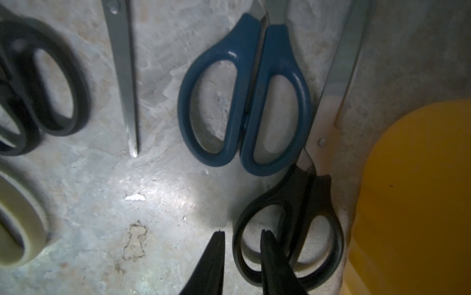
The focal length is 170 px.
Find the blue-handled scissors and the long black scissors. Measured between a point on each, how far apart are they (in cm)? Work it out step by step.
Blue-handled scissors: pixel (236, 48), depth ≈ 8.2 cm
Long black scissors: pixel (301, 194), depth ≈ 10.0 cm
Gap in the image plane ≈ 8.2 cm
Depth gap = 10.0 - 8.2 = 1.8 cm
Total distance = sqrt(gap in the image plane^2 + depth gap^2) = sqrt(8.2^2 + 1.8^2) = 8.4 cm
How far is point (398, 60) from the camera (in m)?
0.095
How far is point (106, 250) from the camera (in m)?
0.108
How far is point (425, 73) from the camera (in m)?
0.098
